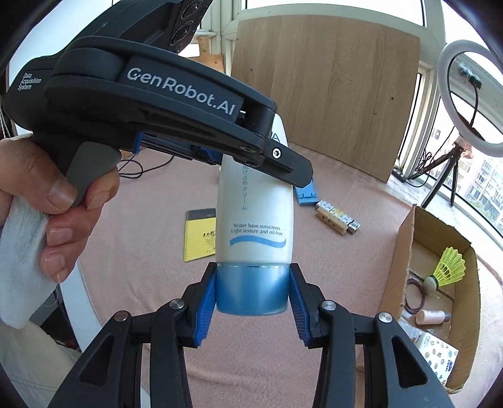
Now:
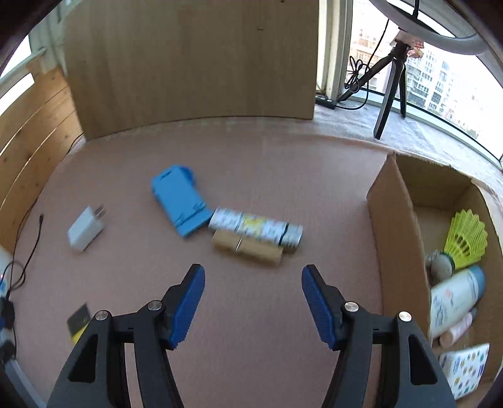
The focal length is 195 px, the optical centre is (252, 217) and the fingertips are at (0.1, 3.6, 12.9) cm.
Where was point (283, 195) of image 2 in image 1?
[355, 210]
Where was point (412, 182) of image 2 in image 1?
[423, 228]
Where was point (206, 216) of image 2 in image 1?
[316, 200]
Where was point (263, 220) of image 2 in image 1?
[343, 213]
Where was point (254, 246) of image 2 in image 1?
[336, 220]
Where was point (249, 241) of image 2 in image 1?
[334, 217]
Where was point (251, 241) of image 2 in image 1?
[335, 218]
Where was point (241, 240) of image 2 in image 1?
[330, 216]
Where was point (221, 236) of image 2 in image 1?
[321, 210]
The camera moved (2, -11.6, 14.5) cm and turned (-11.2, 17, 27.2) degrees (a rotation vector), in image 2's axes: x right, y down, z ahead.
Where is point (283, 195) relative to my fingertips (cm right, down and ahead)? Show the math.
Same point in image 1: (355, 210)
Lens distortion: too large to triangulate
Depth ≈ 19.7 cm
Right of the camera = (x - centre x) · depth / focal length = (283 - 252) · 19.7 / 195 = 3.1 cm
Down from the camera = (y - centre y) · depth / focal length = (195 - 217) · 19.7 / 195 = -2.2 cm
From the fingertips = (right, down, depth) - fingertips = (3.1, -2.2, 19.7) - (0.1, 3.6, 12.9) = (3.0, -5.8, 6.8) cm
Between the fingers? no
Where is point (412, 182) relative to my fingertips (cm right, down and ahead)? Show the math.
Same point in image 1: (423, 228)
Lens distortion: too large to triangulate
Depth ≈ 14.8 cm
Right of the camera ≈ 16.6 cm
Down from the camera ≈ -3.6 cm
From the fingertips = (right, down, depth) - fingertips = (16.6, -3.6, 14.8) - (0.1, 3.6, 12.9) = (16.5, -7.2, 1.9) cm
Between the fingers? no
